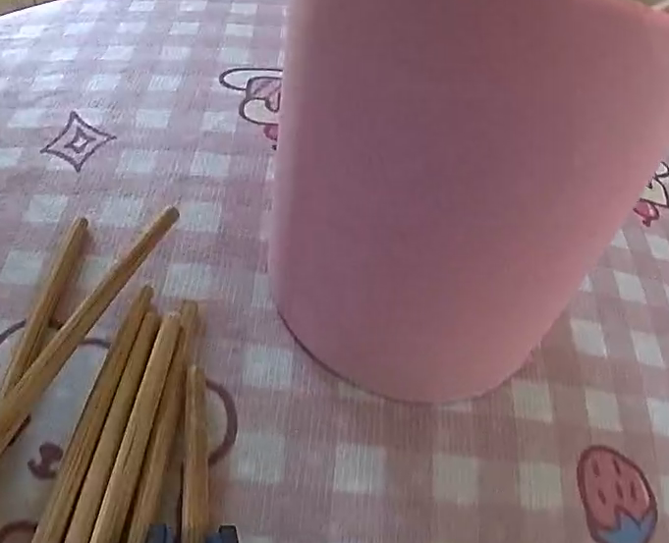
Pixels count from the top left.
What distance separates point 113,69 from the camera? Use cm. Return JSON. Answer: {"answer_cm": 22.2}
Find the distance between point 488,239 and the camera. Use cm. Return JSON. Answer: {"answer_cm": 10.4}
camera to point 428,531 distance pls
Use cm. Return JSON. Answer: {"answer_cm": 12.6}
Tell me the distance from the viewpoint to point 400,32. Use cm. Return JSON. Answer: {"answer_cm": 8.3}
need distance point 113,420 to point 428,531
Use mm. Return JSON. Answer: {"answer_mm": 76}
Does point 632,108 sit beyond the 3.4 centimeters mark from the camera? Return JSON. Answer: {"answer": true}
